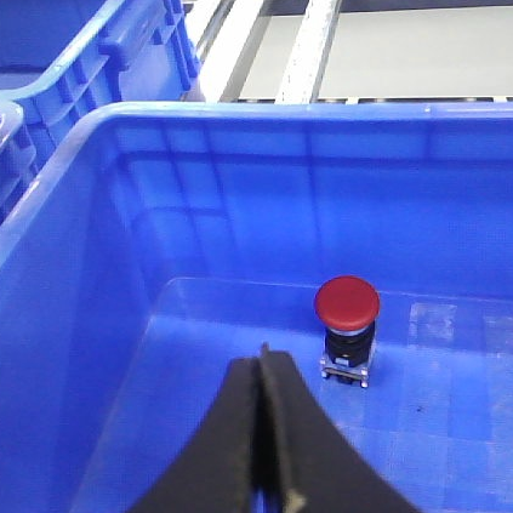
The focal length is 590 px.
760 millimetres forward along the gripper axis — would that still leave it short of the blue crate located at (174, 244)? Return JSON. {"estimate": false}
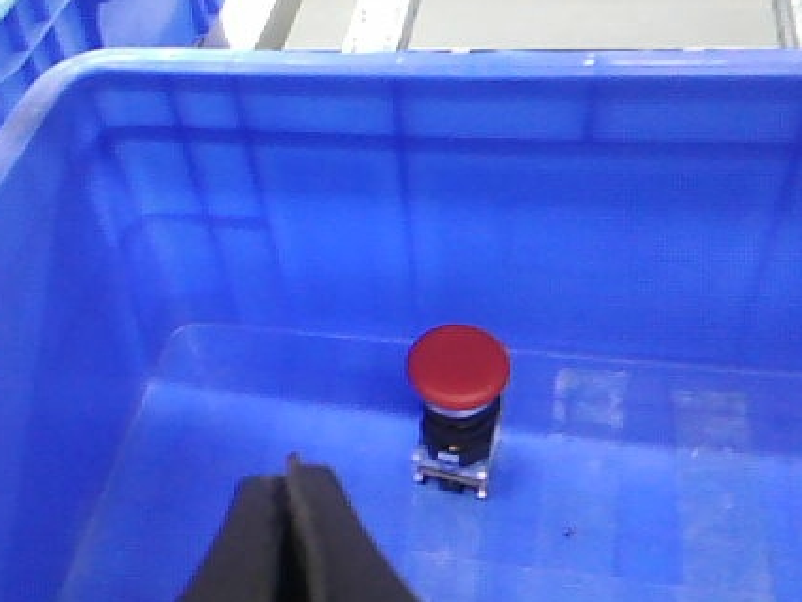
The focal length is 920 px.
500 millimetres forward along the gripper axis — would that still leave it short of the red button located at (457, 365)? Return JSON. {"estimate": false}
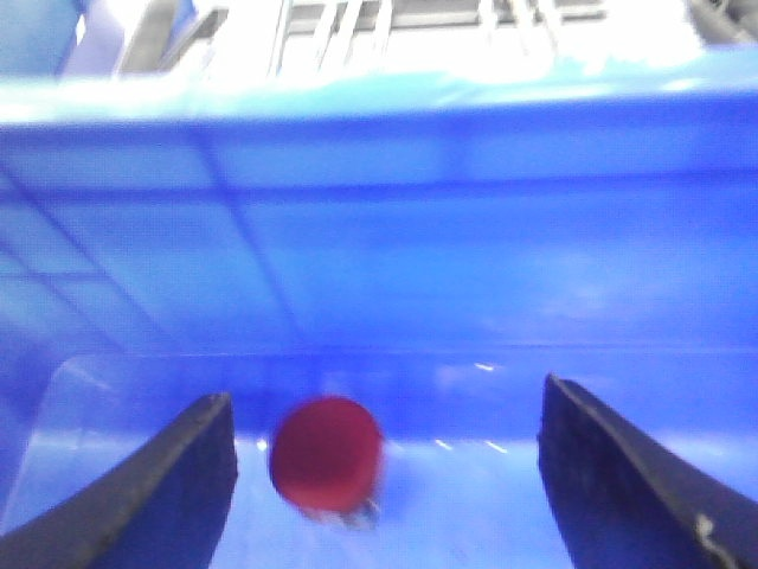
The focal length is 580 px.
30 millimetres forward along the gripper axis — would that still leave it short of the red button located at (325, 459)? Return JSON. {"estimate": true}
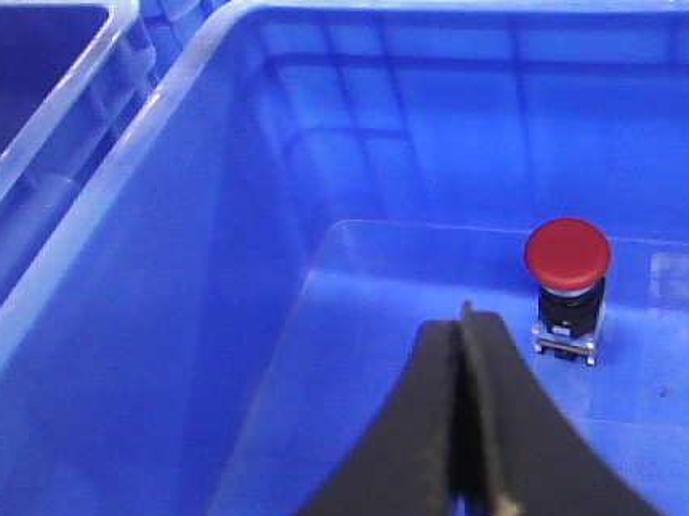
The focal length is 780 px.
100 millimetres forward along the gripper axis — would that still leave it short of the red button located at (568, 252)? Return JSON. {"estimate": true}
